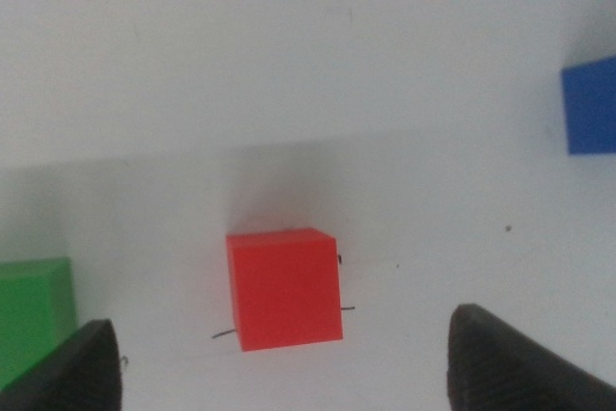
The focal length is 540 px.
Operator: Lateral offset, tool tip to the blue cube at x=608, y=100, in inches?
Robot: Best guess: 7 inches to the right.
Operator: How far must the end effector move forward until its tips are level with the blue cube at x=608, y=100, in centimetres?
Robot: Approximately 20 centimetres.
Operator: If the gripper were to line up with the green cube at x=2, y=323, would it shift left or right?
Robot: left
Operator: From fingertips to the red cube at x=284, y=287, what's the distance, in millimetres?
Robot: It measures 119 millimetres.
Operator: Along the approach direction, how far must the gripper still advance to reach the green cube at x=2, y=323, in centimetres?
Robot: Looks like 10 centimetres.
